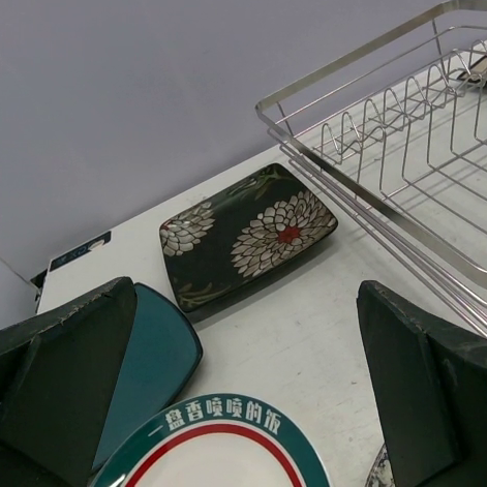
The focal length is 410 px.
Q: Along the line the hand is pointing, how far ahead of the fingertips does the dish rack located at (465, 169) lie, in mm?
A: 268
Q: Left of the end effector or right of it, where's the white teal-rimmed plate located at (215, 439)?
A: left
Q: Project the fingertip-to-black floral square plate located at (247, 231) vector onto the approach axis: how long is it, in mm?
A: 249
